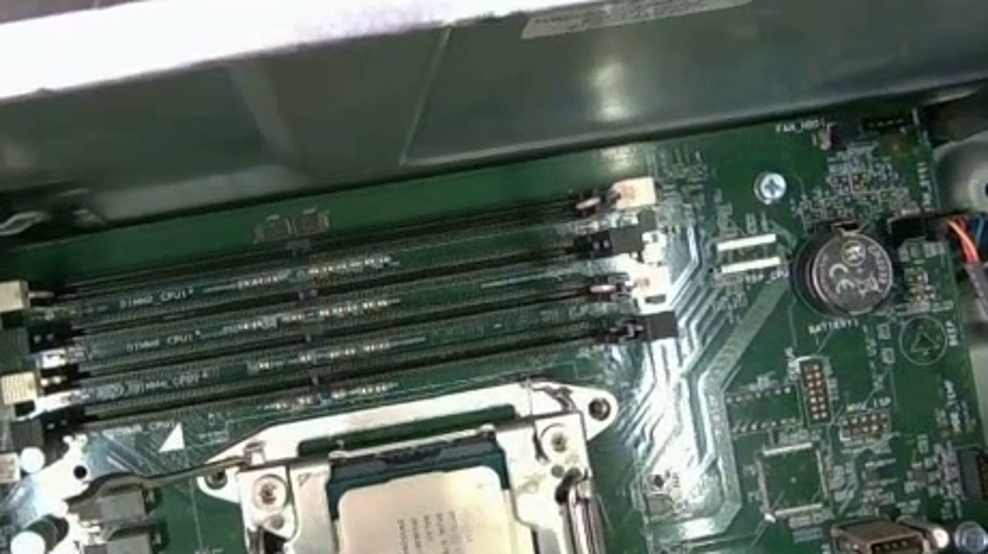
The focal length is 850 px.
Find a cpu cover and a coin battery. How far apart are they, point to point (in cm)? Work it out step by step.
Cpu cover: pixel (269, 552), depth ≈ 20.2 cm
Coin battery: pixel (845, 271), depth ≈ 20.6 cm
Difference in the image plane ≈ 15.5 cm
Depth difference = 20.6 − 20.2 = 0.4 cm
Total distance = √(difference in the image plane² + depth difference²) = √(15.5² + 0.4²) = 15.5 cm
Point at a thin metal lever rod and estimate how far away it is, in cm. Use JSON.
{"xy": [576, 518], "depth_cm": 20.1}
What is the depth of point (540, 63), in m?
0.126
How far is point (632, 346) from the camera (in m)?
0.209
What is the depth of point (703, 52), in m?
0.136
